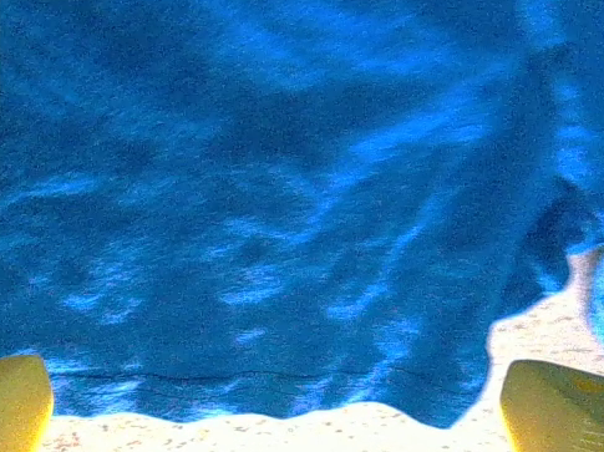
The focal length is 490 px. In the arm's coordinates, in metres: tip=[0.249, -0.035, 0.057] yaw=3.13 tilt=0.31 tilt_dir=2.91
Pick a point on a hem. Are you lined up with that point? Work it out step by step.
Hem: pixel (244, 385)
Where the gripper would land: (222, 243)
Offset right in the picture ≈ 0.004 m
Offset up in the picture ≈ -0.059 m
Picture right, in the arm's axes = (cos(yaw), sin(yaw)) = (cos(3.13), sin(3.13)) = (-1.000, 0.012)
Picture up, in the arm's axes = (-sin(yaw), cos(yaw)) = (-0.012, -1.000)
Move = offset right * picture right + offset up * picture up = 0.004 * (-1.000, 0.012) + (-0.059) * (-0.012, -1.000) = (-0.003, 0.059) m
Goal = tip + move = (0.249, -0.035) + (-0.003, 0.059) = (0.246, 0.024) m
Length of the move = sqrt((-0.003)^2 + 0.059^2) = 0.059 m
Lined up (within 0.02 m)? 0.059 >= 0.02, so no
